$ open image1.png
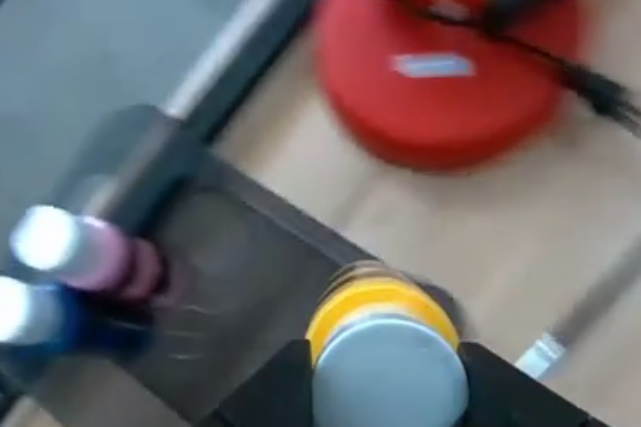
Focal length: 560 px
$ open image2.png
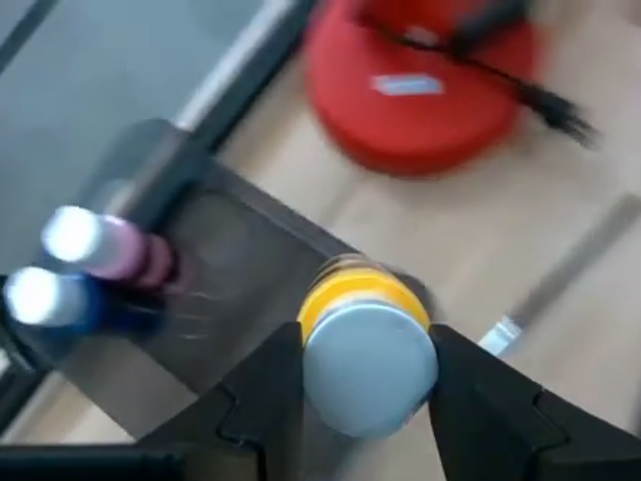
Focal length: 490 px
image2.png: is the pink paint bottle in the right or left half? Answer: left
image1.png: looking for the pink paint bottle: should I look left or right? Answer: left
